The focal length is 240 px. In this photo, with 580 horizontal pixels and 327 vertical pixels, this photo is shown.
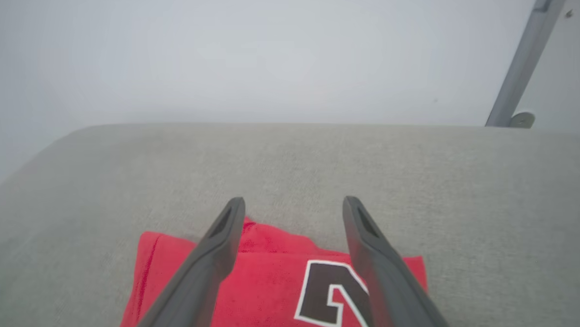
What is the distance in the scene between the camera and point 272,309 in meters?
0.18

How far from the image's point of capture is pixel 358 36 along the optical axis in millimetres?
456

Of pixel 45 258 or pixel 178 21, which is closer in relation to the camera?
pixel 45 258

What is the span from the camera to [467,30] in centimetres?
40.7

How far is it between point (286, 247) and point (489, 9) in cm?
49.3

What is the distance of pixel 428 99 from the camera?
1.670 feet

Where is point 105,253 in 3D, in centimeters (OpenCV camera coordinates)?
(-22.7, 11.1, 29.0)

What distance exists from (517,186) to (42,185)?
77.6 centimetres

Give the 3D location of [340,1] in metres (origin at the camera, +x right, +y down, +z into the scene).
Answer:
(0.091, -0.289, 0.421)

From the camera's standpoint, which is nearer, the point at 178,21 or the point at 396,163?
the point at 396,163

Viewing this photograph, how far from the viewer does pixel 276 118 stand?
25.05 inches

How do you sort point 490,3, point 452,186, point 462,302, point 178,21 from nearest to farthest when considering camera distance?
1. point 462,302
2. point 452,186
3. point 490,3
4. point 178,21

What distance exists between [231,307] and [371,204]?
167mm

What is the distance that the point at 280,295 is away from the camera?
185mm

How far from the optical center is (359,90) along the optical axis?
0.53 m

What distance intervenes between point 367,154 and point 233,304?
0.23m

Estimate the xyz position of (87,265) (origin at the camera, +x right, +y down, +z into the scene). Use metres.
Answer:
(-0.246, 0.125, 0.284)

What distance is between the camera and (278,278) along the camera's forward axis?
0.640 ft

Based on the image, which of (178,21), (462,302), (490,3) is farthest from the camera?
(178,21)

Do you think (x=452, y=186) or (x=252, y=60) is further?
(x=252, y=60)

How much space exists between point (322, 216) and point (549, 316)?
0.617ft

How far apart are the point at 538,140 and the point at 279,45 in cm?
45.2

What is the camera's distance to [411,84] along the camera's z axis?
49.5 cm
